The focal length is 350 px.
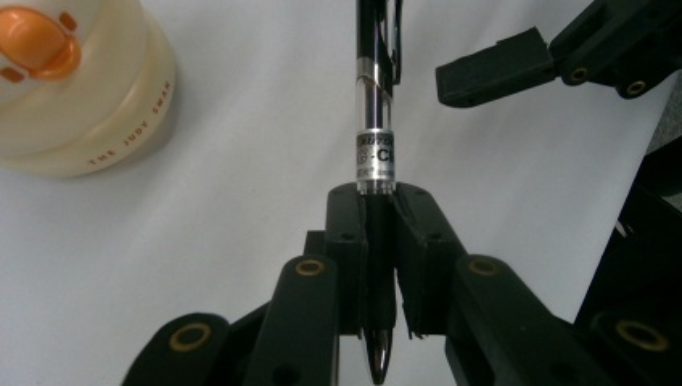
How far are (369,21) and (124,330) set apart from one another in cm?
17.4

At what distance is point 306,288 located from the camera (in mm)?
63

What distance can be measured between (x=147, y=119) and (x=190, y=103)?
0.103 feet

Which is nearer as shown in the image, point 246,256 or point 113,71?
point 113,71

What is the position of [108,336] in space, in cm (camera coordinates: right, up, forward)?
(-11.1, -6.9, 16.5)

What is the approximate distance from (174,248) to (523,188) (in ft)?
0.628

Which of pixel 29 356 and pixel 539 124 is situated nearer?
pixel 29 356

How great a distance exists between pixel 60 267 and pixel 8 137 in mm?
75

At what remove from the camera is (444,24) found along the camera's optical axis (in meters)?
0.216

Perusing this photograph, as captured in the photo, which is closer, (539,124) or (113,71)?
(113,71)

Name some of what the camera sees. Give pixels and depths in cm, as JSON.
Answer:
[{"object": "black click pen", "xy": [373, 121], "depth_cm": 9.1}]

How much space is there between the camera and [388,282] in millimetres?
90

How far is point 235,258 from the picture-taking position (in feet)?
0.583

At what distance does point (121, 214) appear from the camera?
0.581 feet

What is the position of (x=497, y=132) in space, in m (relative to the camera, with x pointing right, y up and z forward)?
(0.091, 0.036, 0.203)

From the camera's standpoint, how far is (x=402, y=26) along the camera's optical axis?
21.4 centimetres

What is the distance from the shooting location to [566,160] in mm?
203

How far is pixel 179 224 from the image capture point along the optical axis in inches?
7.03
